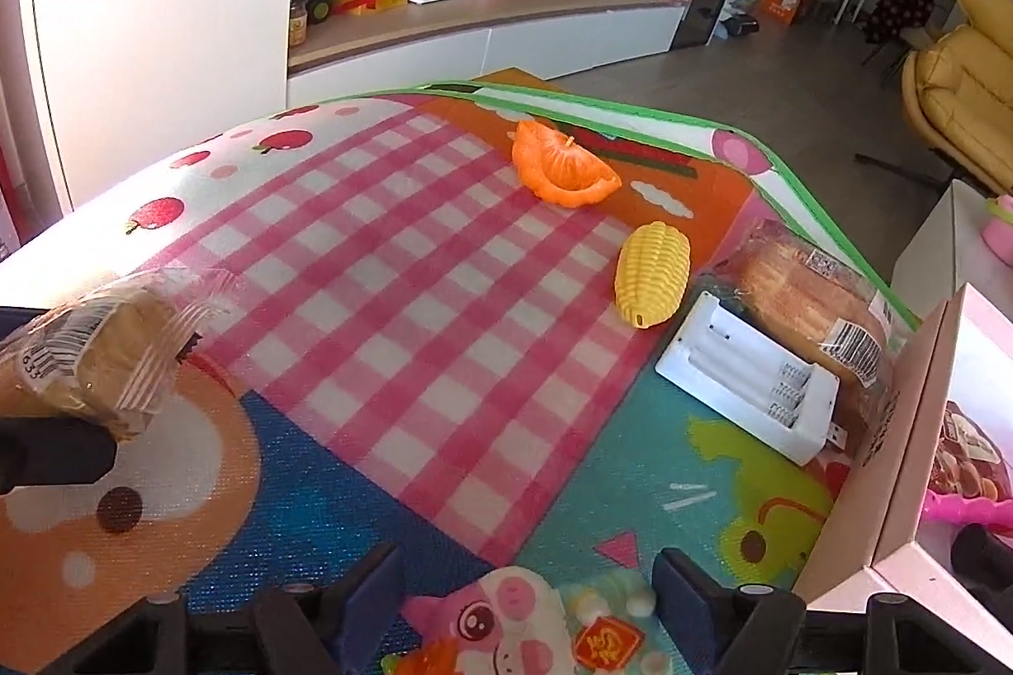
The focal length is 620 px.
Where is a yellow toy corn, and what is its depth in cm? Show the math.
Location: (654, 274)
Opposite edges: (616, 267), (688, 284)
Apparent span = sqrt((688 - 616)^2 + (284 - 267)^2) = 74 px
Real span ≈ 3.2 cm
Distance from the camera = focal length * real span / apparent span = 620 * 3.2 / 74 = 26.8 cm
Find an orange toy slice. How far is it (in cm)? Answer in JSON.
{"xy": [563, 167], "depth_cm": 29.2}
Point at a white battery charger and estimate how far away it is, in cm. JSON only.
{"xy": [753, 377], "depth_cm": 25.0}
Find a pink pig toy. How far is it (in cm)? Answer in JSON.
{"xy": [518, 649], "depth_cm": 12.9}
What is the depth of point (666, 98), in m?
1.746
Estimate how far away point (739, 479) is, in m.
0.228
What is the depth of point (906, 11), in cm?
268.2
